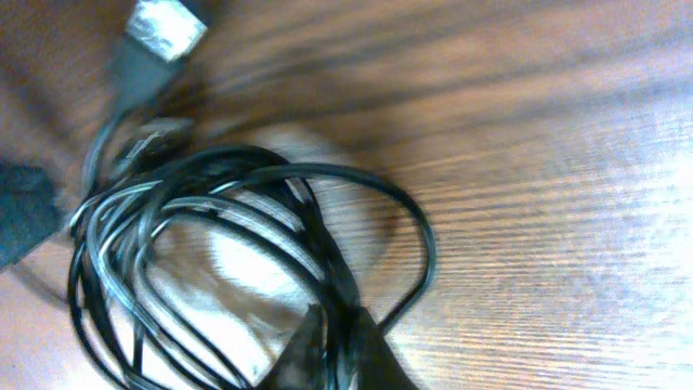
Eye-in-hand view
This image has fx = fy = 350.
What's the range from the camera to the surface at (147, 104)?
Answer: Roughly 11.1 cm.
What's the range from the camera to the surface at (612, 53)?
Answer: Roughly 6.4 cm.
What's the range from the camera to the surface at (463, 342)?
Answer: Roughly 10.7 cm.
What's the range from the camera to the surface at (259, 348)?
Answer: Roughly 14.6 cm.
What's the range from the camera to the surface at (455, 354)?
Answer: Roughly 11.1 cm.
